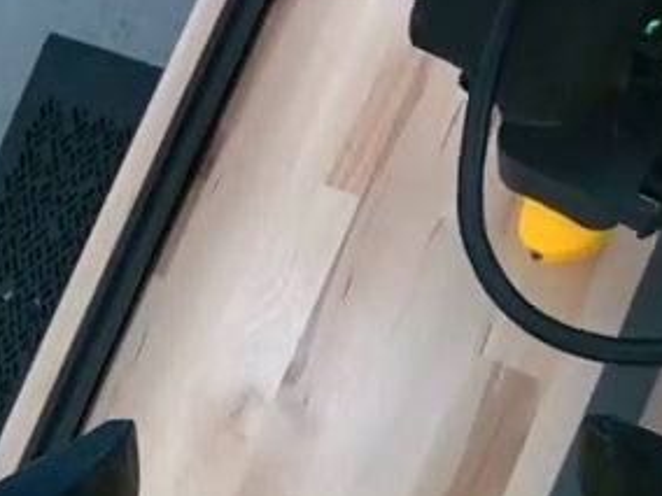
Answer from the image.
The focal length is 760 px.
Q: How far away does the surface at (210, 292) sit from the point where this was shot? Roughly is fine.
A: 43 cm from the camera.
Q: So is the surface at (357, 327) further from the camera than 70 cm, would you say?
A: No
Q: The surface at (194, 87) or the surface at (52, 54): which one is farther away from the camera?
A: The surface at (52, 54) is further.
Q: Can you tell how far the surface at (432, 185) is from the camera? Roughly is fine.
A: The depth is 43 cm.
